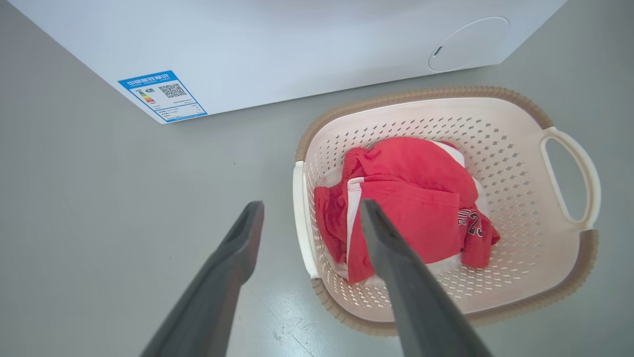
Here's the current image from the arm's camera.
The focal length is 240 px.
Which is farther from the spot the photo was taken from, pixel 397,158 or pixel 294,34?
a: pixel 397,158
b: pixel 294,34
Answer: a
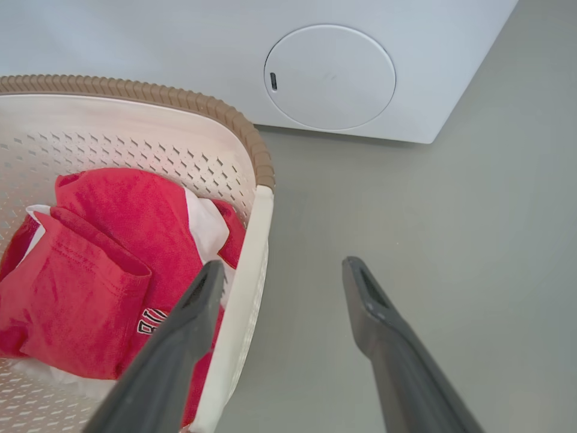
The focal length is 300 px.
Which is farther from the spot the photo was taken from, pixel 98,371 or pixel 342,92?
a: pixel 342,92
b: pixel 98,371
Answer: a
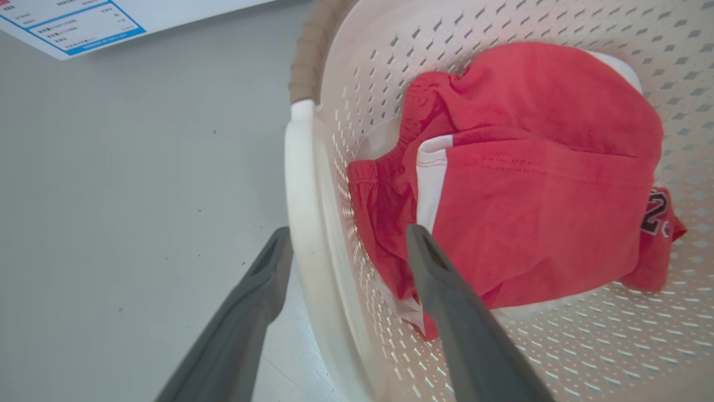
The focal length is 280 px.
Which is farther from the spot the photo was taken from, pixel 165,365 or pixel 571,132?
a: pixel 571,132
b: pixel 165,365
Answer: b
